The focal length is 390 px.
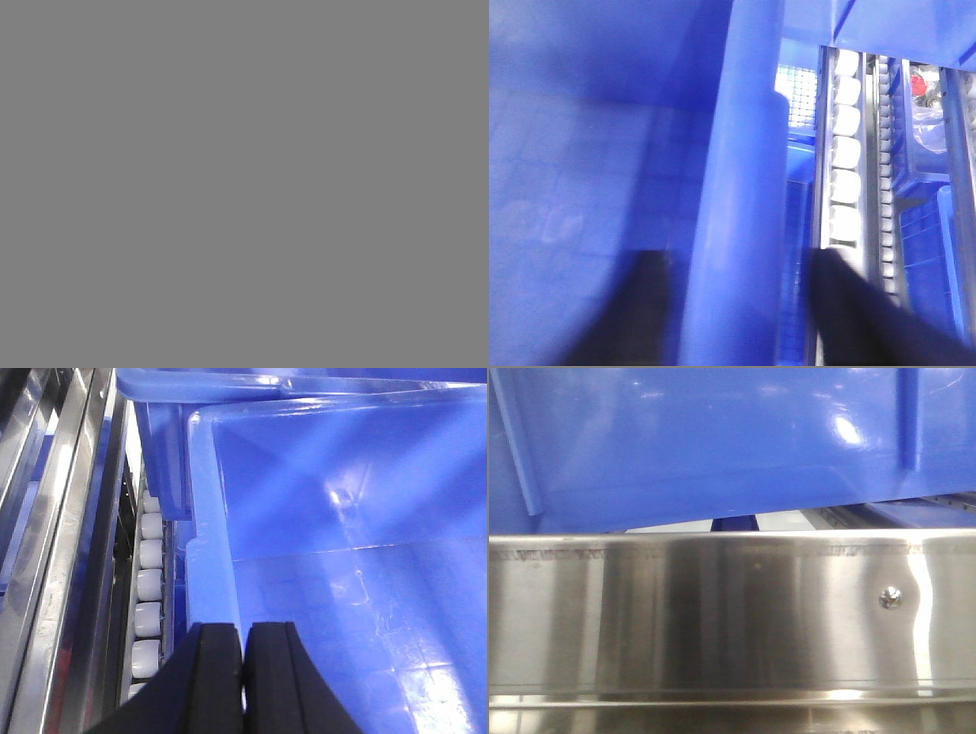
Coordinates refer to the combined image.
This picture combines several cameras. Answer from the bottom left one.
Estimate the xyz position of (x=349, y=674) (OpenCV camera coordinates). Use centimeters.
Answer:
(8.9, 10.4, 33.7)

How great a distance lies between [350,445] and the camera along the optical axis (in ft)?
0.949

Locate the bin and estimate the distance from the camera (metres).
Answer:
(349, 600), 0.381 metres

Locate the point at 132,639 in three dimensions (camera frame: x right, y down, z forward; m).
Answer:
(-0.104, 0.082, 0.365)

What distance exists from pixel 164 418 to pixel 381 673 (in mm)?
271

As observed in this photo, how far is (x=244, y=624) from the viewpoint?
0.365 metres

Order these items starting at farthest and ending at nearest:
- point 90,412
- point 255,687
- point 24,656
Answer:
point 90,412 → point 24,656 → point 255,687

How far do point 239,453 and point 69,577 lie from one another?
0.195m

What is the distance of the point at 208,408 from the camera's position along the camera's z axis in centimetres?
26.9

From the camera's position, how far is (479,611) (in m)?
0.377

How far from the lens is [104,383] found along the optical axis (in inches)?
22.55

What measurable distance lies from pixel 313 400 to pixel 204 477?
114mm

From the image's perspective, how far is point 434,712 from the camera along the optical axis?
32.0 cm

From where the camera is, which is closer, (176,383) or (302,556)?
(176,383)

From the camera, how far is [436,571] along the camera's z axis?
1.325ft

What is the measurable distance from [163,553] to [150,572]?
1.14 inches

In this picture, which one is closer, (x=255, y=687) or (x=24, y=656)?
(x=255, y=687)

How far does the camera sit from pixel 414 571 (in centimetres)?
40.3
